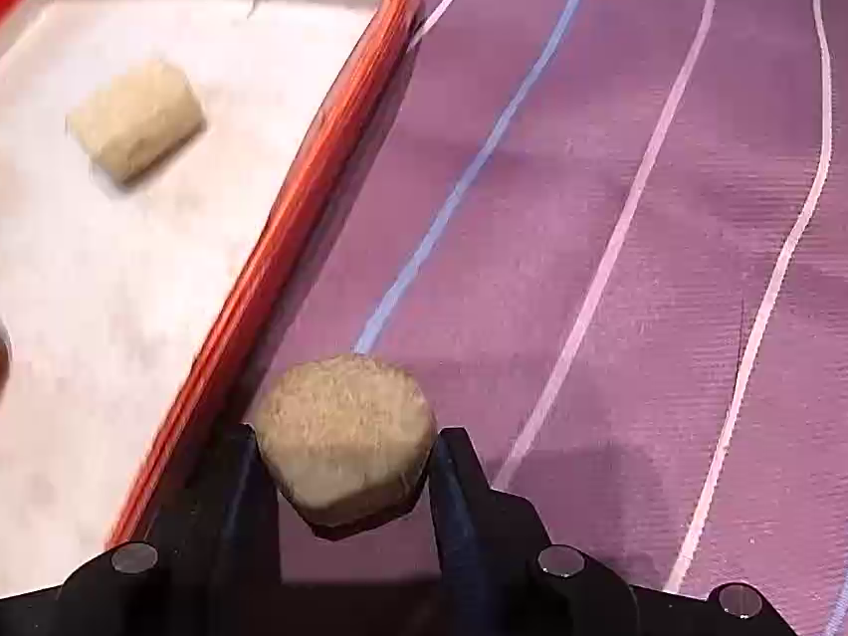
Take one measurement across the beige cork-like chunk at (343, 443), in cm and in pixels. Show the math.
Real size ≈ 3.2 cm
Edge pixels: (269, 473), (431, 408)
Size in the image = √((431 - 269)² + (473 - 408)²) = 175 px
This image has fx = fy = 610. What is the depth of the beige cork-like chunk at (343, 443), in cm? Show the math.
Depth = focal length × real size / size in the image = 610 × 3.2 / 175 = 11.2 cm
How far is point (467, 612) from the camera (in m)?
0.078
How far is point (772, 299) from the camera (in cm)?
12.1
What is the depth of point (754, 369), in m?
0.116
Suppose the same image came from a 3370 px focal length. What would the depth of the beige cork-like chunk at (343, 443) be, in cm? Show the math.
Depth = focal length × real size / size in the image = 3370 × 3.2 / 175 = 61.6 cm
